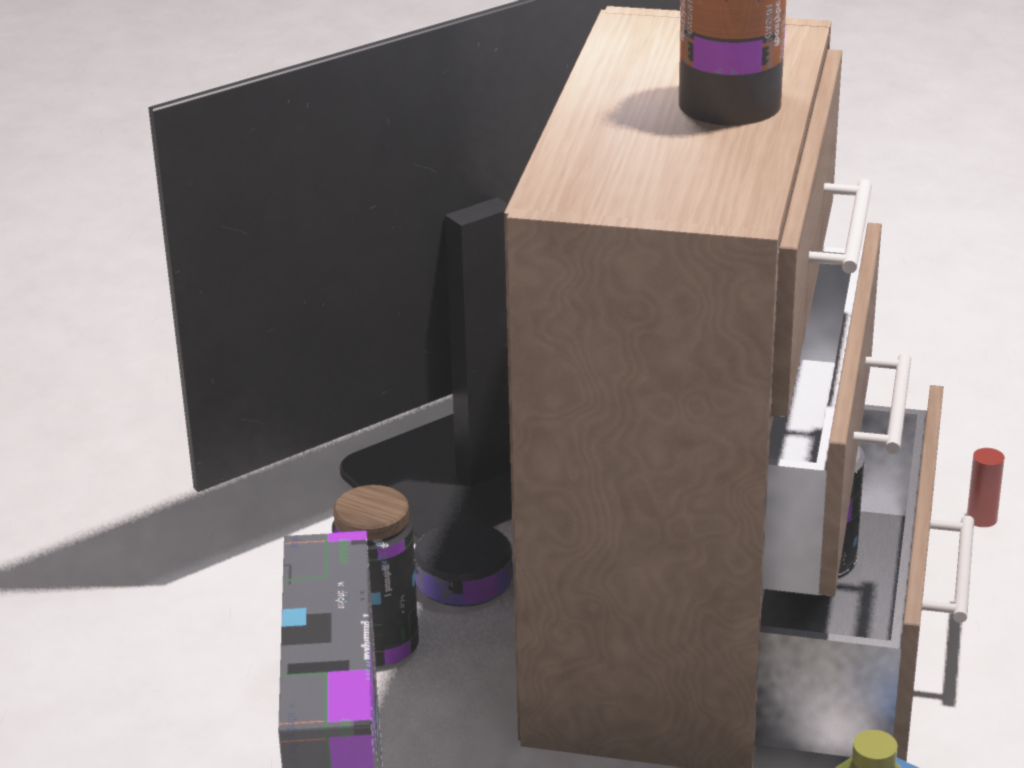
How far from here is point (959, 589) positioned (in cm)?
174.2

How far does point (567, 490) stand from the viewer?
1.586 m

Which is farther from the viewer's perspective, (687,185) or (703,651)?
(703,651)

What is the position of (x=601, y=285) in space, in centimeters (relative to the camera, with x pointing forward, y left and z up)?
(149.1, -6.1, 6.7)

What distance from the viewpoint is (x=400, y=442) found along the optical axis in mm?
2080

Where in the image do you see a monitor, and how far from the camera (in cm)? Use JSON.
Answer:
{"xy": [362, 251], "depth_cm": 185.6}

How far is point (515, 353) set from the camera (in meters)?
1.534

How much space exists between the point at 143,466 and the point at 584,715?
1.907 feet

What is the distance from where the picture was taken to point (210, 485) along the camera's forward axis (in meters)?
1.868

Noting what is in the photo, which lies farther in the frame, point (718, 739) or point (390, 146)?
point (390, 146)

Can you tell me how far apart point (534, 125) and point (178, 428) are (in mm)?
487

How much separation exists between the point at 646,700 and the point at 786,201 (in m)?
0.416

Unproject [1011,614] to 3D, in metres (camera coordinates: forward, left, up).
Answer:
(1.854, -0.422, -0.195)

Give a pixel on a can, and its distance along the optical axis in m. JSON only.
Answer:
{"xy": [463, 563], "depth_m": 1.873}

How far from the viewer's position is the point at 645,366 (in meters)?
1.517

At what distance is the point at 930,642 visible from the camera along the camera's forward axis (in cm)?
182.4

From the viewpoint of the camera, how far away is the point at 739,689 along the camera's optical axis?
164.8 centimetres

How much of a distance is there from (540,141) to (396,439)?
57.0 centimetres

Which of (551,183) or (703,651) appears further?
(703,651)
